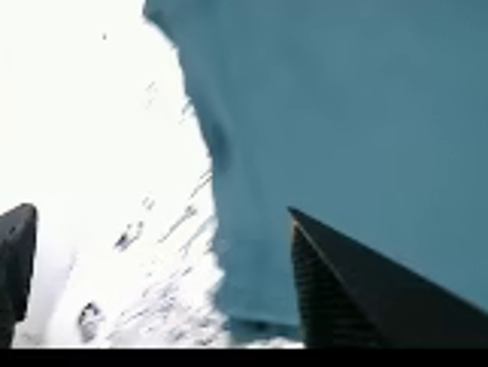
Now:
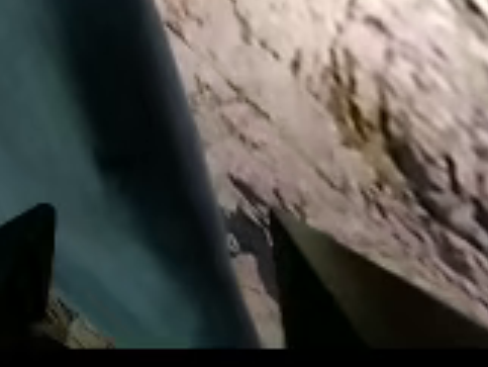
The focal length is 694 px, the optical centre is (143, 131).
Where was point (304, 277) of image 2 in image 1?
on the gripper
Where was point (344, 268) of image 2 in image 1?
on the gripper
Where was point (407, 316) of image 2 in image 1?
on the gripper
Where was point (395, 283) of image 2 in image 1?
on the gripper
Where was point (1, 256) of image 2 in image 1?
on the gripper
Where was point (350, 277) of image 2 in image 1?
on the gripper
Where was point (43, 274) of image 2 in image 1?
on the gripper
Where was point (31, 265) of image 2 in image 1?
on the gripper
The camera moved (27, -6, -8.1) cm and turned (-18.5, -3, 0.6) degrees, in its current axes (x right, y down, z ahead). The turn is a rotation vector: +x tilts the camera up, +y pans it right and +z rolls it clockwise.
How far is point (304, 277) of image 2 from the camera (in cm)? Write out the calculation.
Same point in image 1: it moves with the camera, so can't triangulate
Depth by eye ≈ 13.5 cm
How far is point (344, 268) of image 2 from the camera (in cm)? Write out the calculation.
Same point in image 1: it moves with the camera, so can't triangulate
Depth by eye ≈ 12.7 cm
